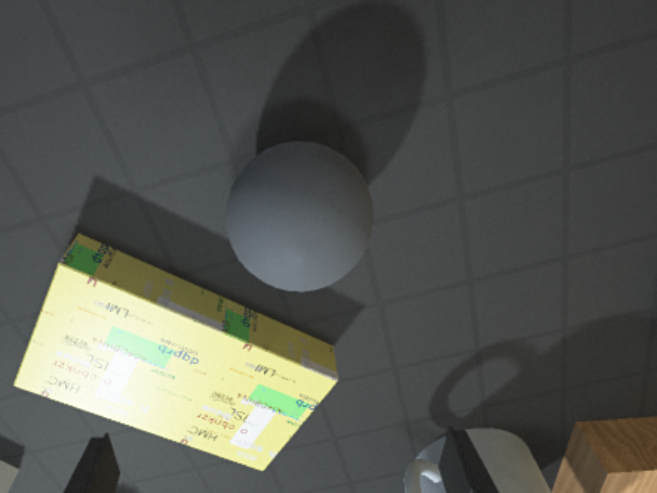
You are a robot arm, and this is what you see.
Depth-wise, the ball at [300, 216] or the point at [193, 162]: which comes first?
The ball at [300, 216].
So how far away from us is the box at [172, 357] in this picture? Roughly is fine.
~272 mm.
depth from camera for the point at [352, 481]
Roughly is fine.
~384 mm.
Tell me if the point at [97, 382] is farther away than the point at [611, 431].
No.
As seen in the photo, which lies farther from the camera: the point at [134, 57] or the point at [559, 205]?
The point at [559, 205].
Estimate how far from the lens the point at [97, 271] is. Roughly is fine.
~251 mm.
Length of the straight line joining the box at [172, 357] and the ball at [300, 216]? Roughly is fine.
~122 mm.
